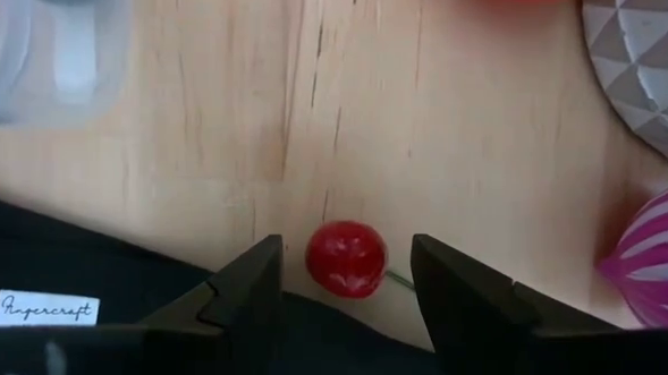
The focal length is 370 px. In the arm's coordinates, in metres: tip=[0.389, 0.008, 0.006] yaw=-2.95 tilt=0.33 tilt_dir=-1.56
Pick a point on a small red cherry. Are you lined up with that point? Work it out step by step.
Small red cherry: at (345, 258)
Going straight down, the gripper lands at: (353, 250)
Error right in the picture ≈ -0.003 m
Error up in the picture ≈ -0.001 m
Picture right, in the arm's axes = (cos(yaw), sin(yaw)) = (cos(-2.95), sin(-2.95)) = (-0.982, -0.190)
Picture up, in the arm's axes = (-sin(yaw), cos(yaw)) = (0.190, -0.982)
Move = error right · picture right + error up · picture up = -0.003 · (-0.982, -0.190) + (-0.001) · (0.190, -0.982) = (0.003, 0.002) m
Target = tip + move = (0.389, 0.008) + (0.003, 0.002) = (0.392, 0.010) m
Distance to move = √(0.003² + 0.002²) = 0.004 m
Lined up (within 0.02 m)? 0.004 < 0.02, so yes
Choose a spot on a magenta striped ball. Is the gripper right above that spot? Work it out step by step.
Magenta striped ball: at (650, 252)
Going straight down, the gripper lands at: (353, 250)
Error right in the picture ≈ 0.084 m
Error up in the picture ≈ 0.001 m
Picture right, in the arm's axes = (cos(yaw), sin(yaw)) = (cos(-2.95), sin(-2.95)) = (-0.982, -0.190)
Picture up, in the arm's axes = (-sin(yaw), cos(yaw)) = (0.190, -0.982)
Move = error right · picture right + error up · picture up = 0.084 · (-0.982, -0.190) + 0.001 · (0.190, -0.982) = (-0.082, -0.017) m
Target = tip + move = (0.389, 0.008) + (-0.082, -0.017) = (0.307, -0.009) m
Distance to move = √((-0.082)² + (-0.017)²) = 0.084 m
Lined up (within 0.02 m)? 0.084 ≥ 0.02, so no
